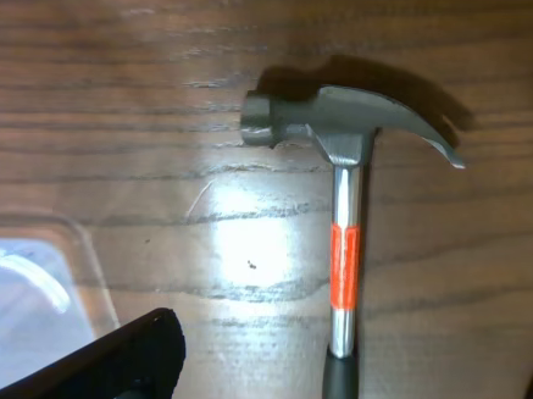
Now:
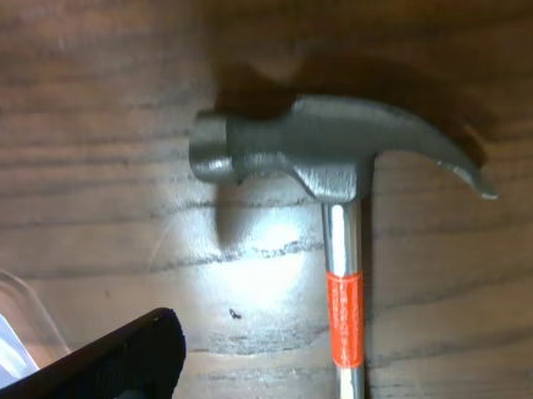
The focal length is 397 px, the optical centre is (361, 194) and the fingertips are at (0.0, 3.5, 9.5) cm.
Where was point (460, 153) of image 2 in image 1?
[438, 135]
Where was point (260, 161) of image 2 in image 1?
[292, 130]
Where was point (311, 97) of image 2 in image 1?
[332, 86]
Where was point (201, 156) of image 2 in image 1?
[249, 123]
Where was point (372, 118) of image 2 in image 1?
[376, 104]
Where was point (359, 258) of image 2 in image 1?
[359, 214]
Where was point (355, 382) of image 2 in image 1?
[347, 324]
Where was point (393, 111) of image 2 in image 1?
[391, 100]
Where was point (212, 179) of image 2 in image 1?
[253, 143]
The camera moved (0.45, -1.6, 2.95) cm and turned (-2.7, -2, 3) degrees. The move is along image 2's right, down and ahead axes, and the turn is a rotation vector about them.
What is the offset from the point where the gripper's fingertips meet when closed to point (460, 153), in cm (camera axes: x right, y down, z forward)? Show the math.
In image 1: (438, 135)
Lens distortion: small
Without the rotation = (438, 135) rotated by (2.7, 2, -3) degrees = (449, 111)
Shift in y = 111 - 153 = -42 px
Pixels from centre = 111 - 194 = -83 px
Depth = (focal length × move down - pixels from centre × move ahead) / shift = (397 × (-1.6) - (-83) × 2.95) / (-42) = (-635.2 - (-244.85)) / (-42) = -390.35 / (-42) = 9.3 cm
Right of the camera = (x - centre x) × depth / focal length = (460 - 361) × 9.3 / 397 = 2.3 cm
Down from the camera = (y - centre y) × depth / focal length = (153 - 194) × 9.3 / 397 = -1.0 cm
Offset = (right, down, depth) - fingertips = (2.3, -1.0, 9.3) - (0.0, 3.5, 9.5) = (2.3, -4.5, -0.2) cm
Is that point where the fingertips would close? no
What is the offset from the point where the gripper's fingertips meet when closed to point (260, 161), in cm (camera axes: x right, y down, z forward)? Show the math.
In image 1: (292, 130)
Lens distortion: small
Without the rotation = (292, 130) rotated by (2.7, 2, -3) degrees = (302, 114)
Shift in y = 114 - 161 = -47 px
Pixels from centre = 114 - 194 = -80 px
Depth = (focal length × move down - pixels from centre × move ahead) / shift = (397 × (-1.6) - (-80) × 2.95) / (-47) = (-635.2 - (-236)) / (-47) = -399.2 / (-47) = 8.5 cm
Right of the camera = (x - centre x) × depth / focal length = (260 - 361) × 8.5 / 397 = -2.2 cm
Down from the camera = (y - centre y) × depth / focal length = (161 - 194) × 8.5 / 397 = -0.7 cm
Offset = (right, down, depth) - fingertips = (-2.2, -0.7, 8.5) - (0.0, 3.5, 9.5) = (-2.2, -4.2, -1.0) cm
Is that point where the fingertips would close? no
